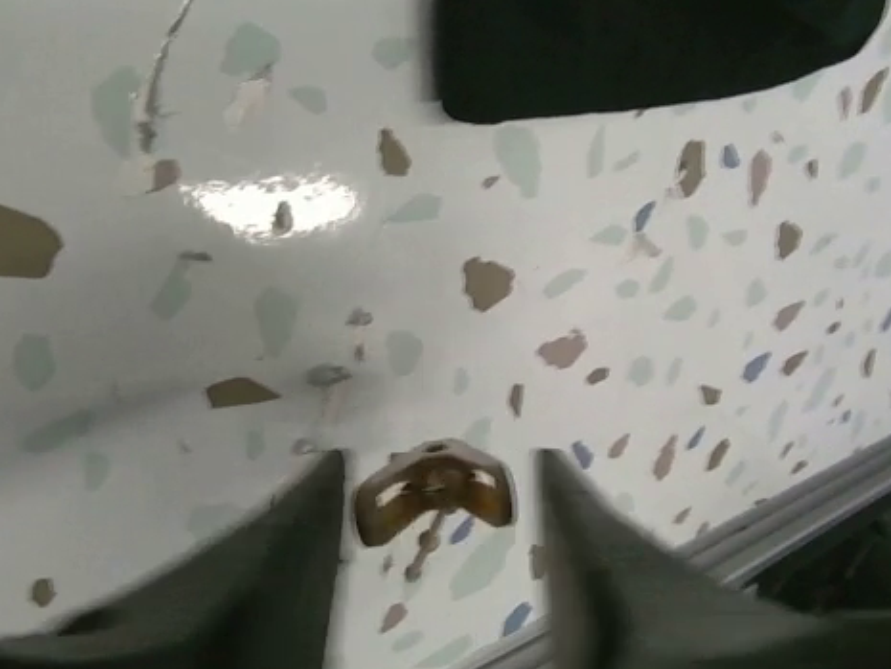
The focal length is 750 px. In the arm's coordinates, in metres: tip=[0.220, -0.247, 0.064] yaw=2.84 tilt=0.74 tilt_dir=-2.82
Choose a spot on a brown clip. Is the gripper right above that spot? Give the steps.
Brown clip: at (443, 478)
Going straight down, the gripper lands at: (446, 459)
Gap right in the picture ≈ -0.002 m
Gap up in the picture ≈ -0.004 m
Picture right, in the arm's axes = (cos(yaw), sin(yaw)) = (cos(2.84), sin(2.84)) = (-0.955, 0.297)
Picture up, in the arm's axes = (-sin(yaw), cos(yaw)) = (-0.297, -0.955)
Move = gap right × picture right + gap up × picture up = -0.002 × (-0.955, 0.297) + (-0.004) × (-0.297, -0.955) = (0.003, 0.003) m
Target = tip + move = (0.220, -0.247) + (0.003, 0.003) = (0.223, -0.244) m
Length of the move = √(0.003² + 0.003²) = 0.004 m
Lined up (within 0.02 m)? 0.004 < 0.02, so yes
